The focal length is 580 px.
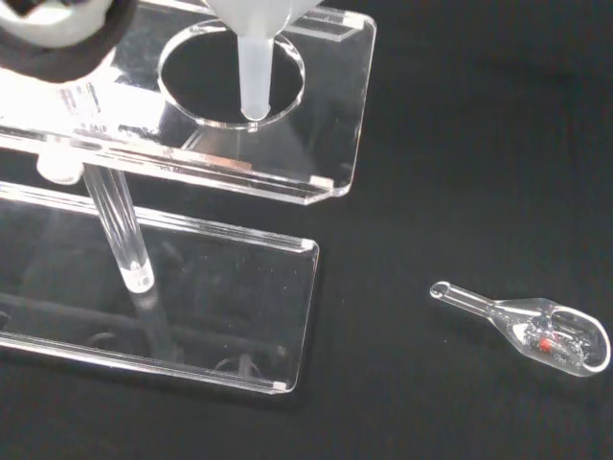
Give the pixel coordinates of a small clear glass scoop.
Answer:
(536, 331)

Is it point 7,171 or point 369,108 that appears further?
point 369,108

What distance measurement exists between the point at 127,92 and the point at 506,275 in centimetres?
27.6

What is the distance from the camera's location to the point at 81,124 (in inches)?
6.82

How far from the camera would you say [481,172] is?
41.4 centimetres

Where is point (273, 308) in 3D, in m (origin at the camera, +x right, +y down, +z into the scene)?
(-0.021, 0.046, 0.346)

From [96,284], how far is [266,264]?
0.10m

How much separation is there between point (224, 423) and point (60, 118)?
19.6 centimetres

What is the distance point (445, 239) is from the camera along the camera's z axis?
384mm

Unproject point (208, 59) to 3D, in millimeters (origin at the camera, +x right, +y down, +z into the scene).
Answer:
(-32, -55, 189)

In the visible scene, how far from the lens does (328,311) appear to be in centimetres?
34.9

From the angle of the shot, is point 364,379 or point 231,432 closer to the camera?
point 231,432

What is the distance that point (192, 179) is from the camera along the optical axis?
0.17 meters

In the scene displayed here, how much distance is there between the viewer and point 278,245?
0.37 metres

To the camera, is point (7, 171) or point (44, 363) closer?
point (44, 363)

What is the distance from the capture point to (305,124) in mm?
180

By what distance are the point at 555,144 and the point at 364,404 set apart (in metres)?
0.25

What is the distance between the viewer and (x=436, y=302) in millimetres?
360
